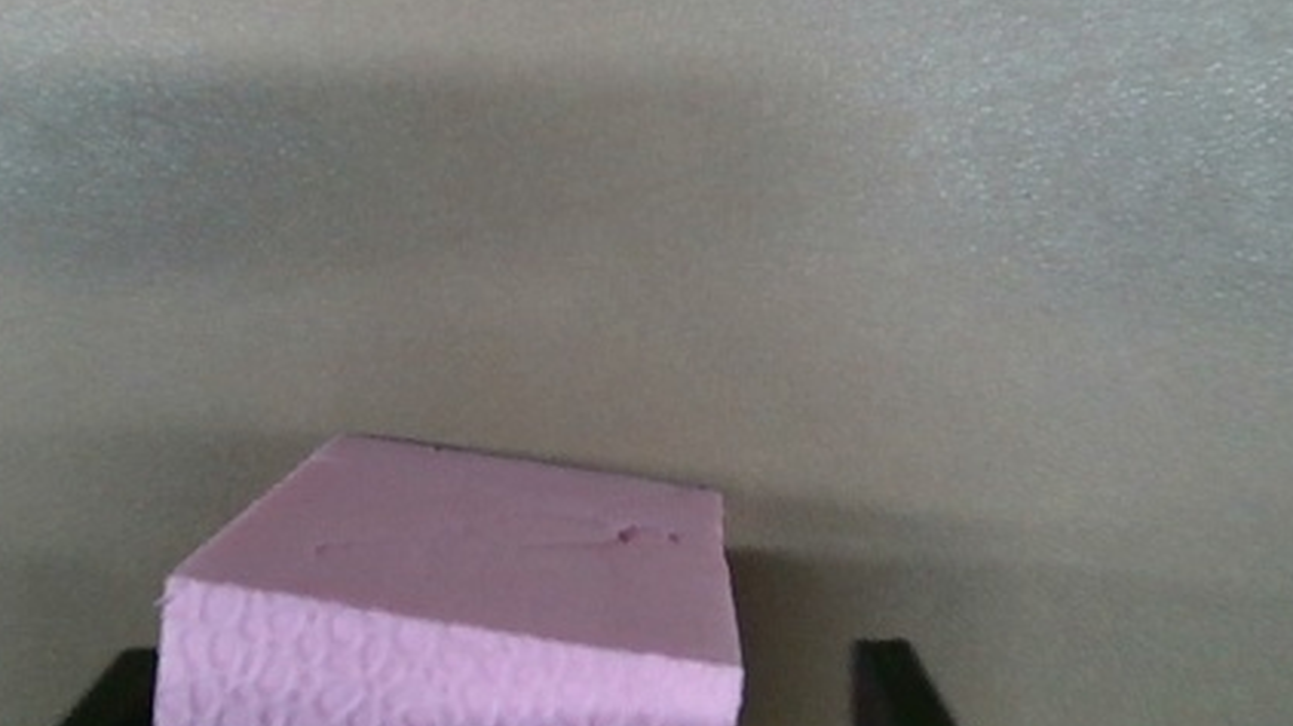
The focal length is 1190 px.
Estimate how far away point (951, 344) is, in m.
0.174
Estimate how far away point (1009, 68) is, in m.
0.170
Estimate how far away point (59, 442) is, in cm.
18.8
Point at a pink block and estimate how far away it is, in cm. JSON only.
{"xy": [451, 669], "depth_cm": 12.0}
